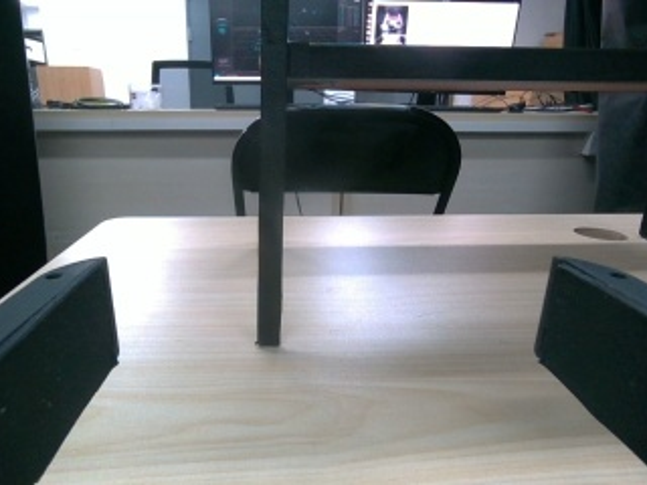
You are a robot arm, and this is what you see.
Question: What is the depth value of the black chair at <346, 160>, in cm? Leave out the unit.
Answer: 78.5

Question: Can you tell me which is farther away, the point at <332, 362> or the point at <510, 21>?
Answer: point at <510, 21>

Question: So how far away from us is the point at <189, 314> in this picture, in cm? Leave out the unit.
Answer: 32.9

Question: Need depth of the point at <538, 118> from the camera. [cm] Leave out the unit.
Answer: 155.2

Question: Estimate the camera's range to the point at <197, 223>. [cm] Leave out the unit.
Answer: 57.7

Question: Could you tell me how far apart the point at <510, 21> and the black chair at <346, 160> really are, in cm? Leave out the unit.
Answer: 137.4

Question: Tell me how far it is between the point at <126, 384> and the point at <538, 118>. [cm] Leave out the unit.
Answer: 163.4

